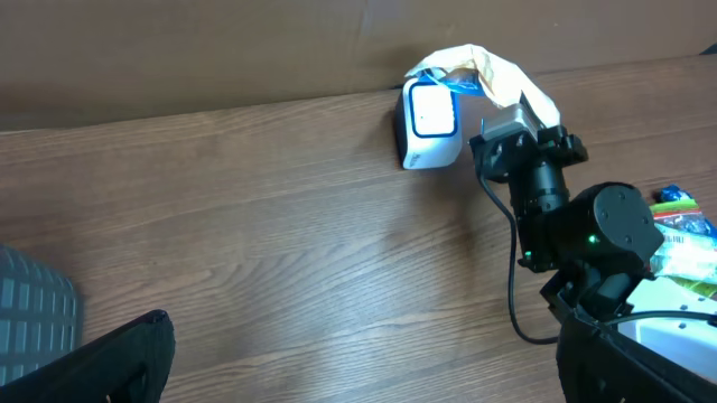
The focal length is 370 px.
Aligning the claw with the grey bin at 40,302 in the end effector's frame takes 32 centimetres to the left and 18 centimetres down.
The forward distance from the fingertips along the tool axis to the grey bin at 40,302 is 21 centimetres.
